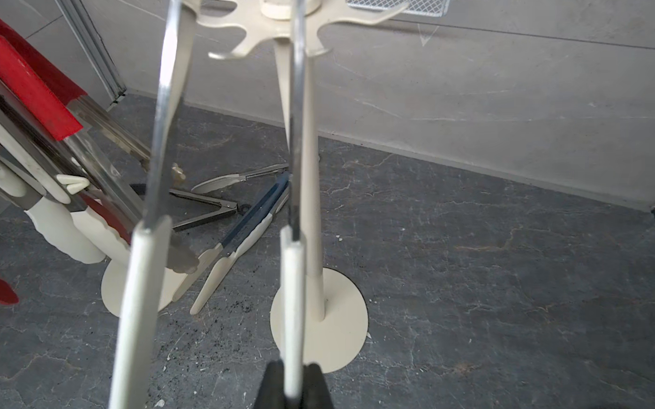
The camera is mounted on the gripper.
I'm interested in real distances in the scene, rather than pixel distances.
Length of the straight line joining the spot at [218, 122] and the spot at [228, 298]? ~39 centimetres
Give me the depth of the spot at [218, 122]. ~69 centimetres
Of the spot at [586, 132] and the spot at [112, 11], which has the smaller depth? The spot at [586, 132]
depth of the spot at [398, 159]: ~63 centimetres
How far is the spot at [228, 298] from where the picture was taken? ~47 centimetres
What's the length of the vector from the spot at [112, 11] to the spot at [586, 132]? ~92 centimetres
